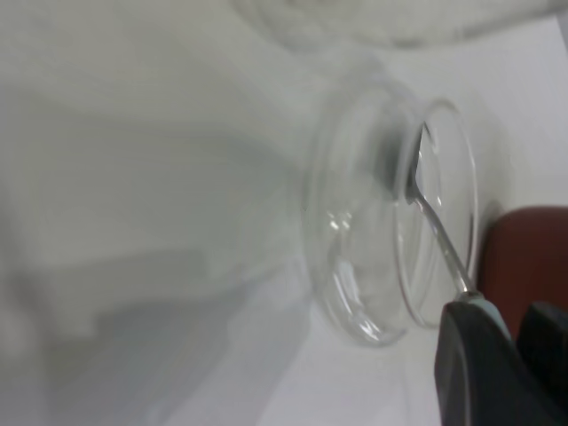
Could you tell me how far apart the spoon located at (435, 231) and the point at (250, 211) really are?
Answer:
0.133 meters
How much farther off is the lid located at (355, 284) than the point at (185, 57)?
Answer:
0.066 meters
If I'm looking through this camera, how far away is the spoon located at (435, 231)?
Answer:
0.244 meters
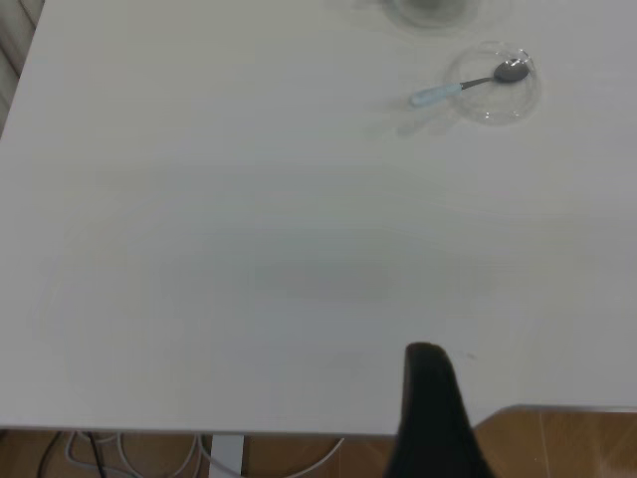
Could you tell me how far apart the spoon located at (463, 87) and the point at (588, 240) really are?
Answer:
0.181 meters
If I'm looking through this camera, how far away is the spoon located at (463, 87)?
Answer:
0.574 meters
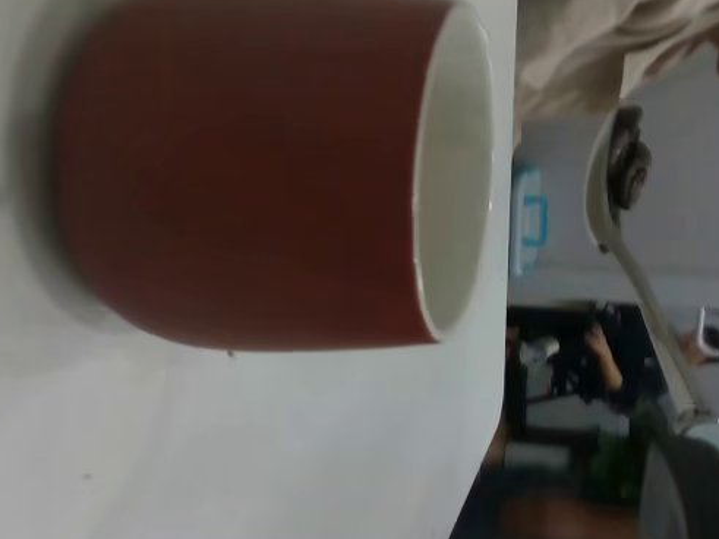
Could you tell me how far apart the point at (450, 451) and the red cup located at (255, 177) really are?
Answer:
0.466 meters
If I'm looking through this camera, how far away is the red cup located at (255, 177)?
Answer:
0.182 meters
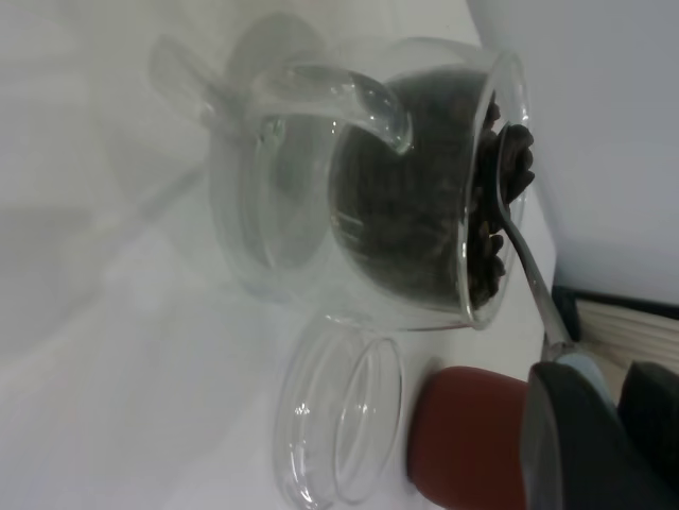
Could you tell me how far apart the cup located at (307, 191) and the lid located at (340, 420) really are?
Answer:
0.122 meters
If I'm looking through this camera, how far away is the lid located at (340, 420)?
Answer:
0.317 meters
